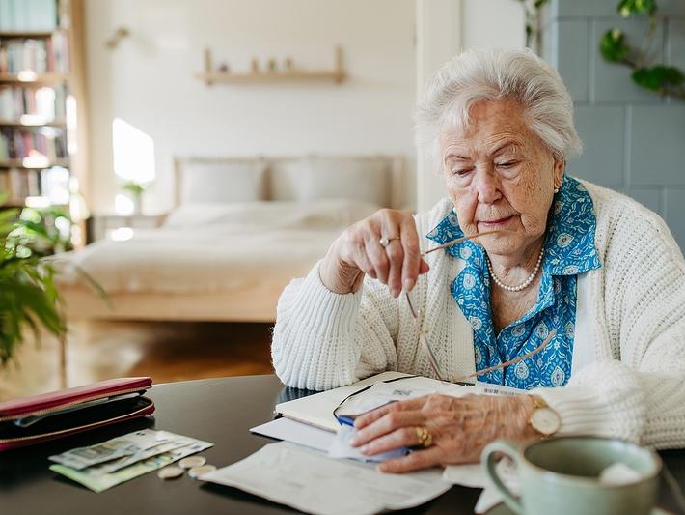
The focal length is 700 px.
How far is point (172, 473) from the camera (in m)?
0.756
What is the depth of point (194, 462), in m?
0.790
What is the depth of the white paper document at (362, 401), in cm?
99.4
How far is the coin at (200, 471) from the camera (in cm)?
75.9
